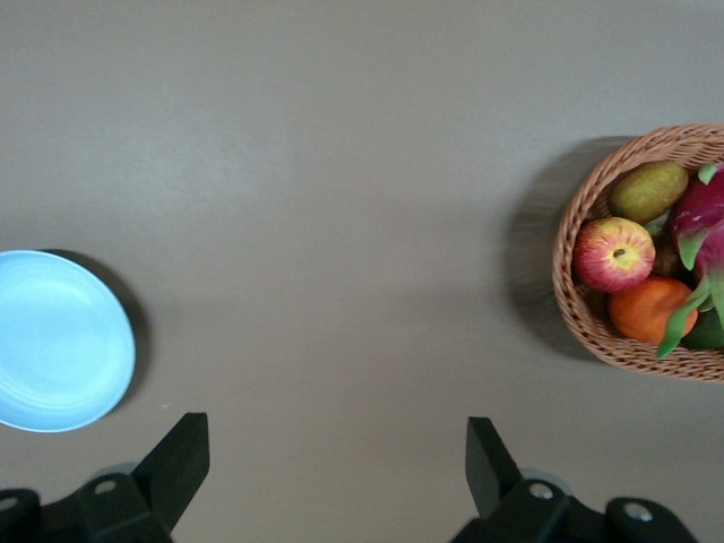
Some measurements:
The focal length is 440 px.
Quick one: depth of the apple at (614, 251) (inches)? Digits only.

15.9

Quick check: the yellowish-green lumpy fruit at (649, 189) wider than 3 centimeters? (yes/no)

Yes

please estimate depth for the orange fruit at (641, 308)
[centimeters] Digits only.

41.6

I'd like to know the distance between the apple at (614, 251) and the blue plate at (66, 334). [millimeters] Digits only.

565

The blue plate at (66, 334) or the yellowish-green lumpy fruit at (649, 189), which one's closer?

yellowish-green lumpy fruit

